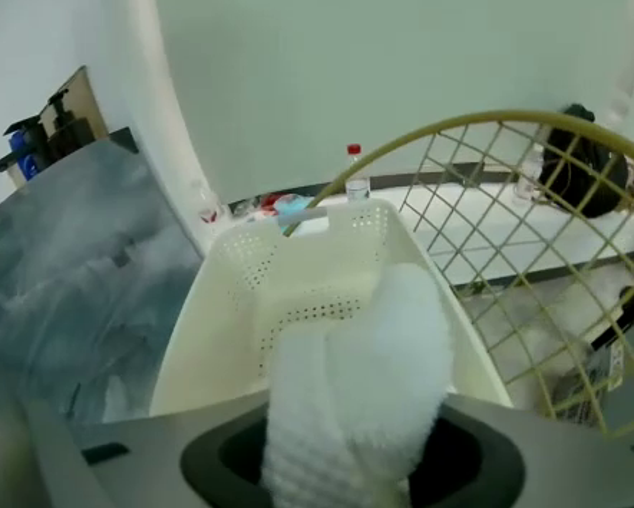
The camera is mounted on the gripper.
viewer distance to the spot at (311, 99) = 520 millimetres
estimated 3D distance, the spot at (340, 165) to the spot at (311, 99) = 200 millimetres
estimated depth of the spot at (213, 185) = 624 millimetres
sensor-to-spot at (458, 224) distance = 589 millimetres
farther of the spot at (340, 165) and the spot at (362, 79) = the spot at (340, 165)
Distance (the spot at (362, 79), the spot at (458, 224)) = 502 millimetres
depth at the spot at (184, 238) = 543 millimetres
the spot at (489, 129) depth value = 563 millimetres
